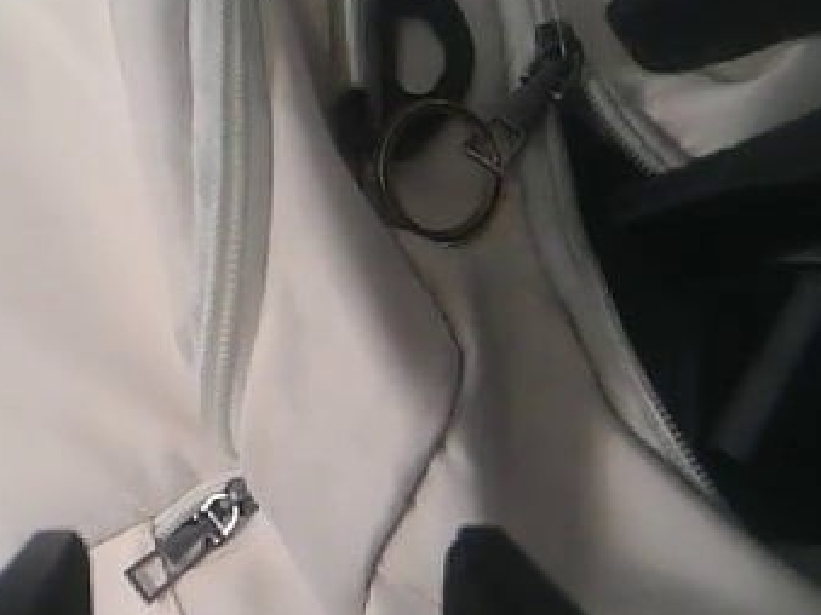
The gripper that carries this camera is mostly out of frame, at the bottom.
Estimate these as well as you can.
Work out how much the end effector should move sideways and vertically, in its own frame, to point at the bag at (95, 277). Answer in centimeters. 4.1 cm to the left, 3.0 cm down
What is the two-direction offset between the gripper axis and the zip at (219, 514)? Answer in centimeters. 0.9 cm to the left, 8.3 cm down
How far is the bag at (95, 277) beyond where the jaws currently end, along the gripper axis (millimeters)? 185 mm
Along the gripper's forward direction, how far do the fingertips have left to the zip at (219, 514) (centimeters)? 15.8 cm
